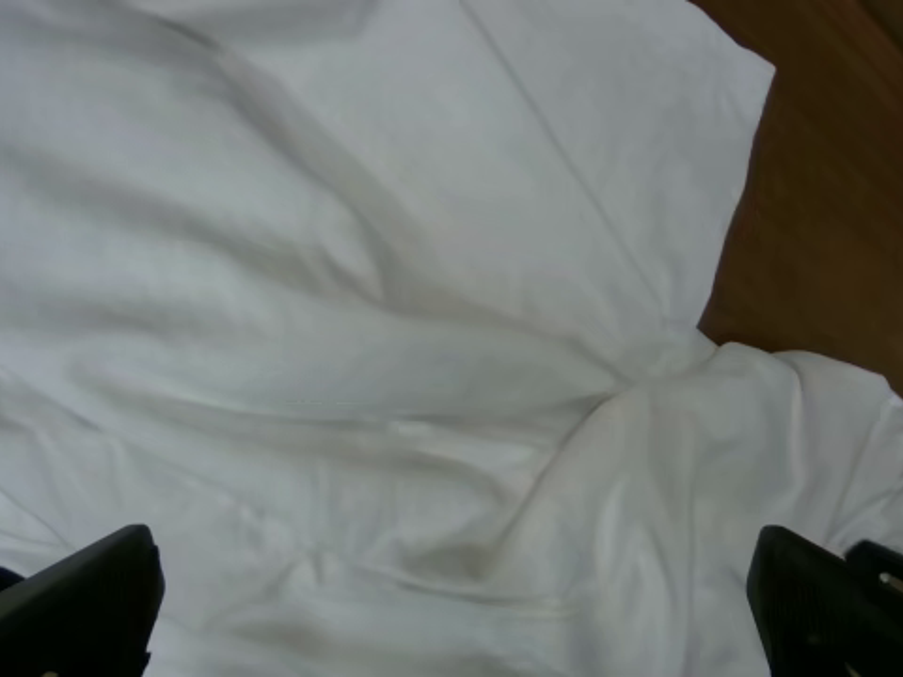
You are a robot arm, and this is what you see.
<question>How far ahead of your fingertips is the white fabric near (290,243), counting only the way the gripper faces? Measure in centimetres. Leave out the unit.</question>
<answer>15.1</answer>
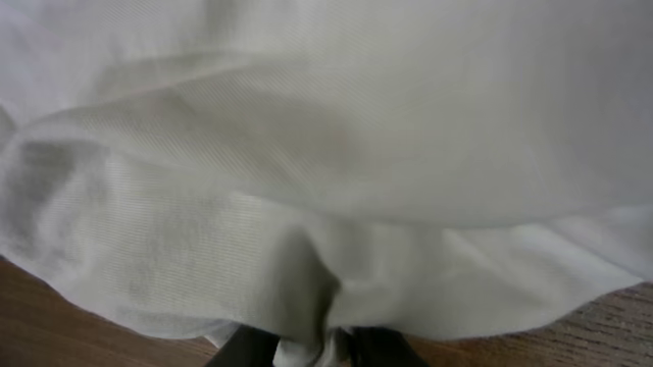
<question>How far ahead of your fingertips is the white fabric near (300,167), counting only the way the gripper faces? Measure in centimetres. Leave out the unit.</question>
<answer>1.6</answer>
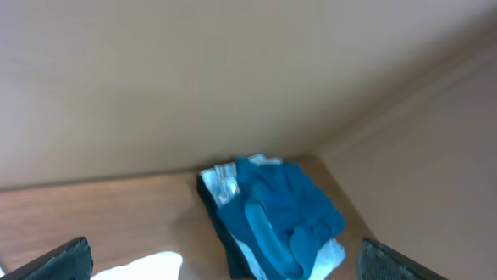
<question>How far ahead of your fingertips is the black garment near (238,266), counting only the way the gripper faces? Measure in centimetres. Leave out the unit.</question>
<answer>27.8</answer>
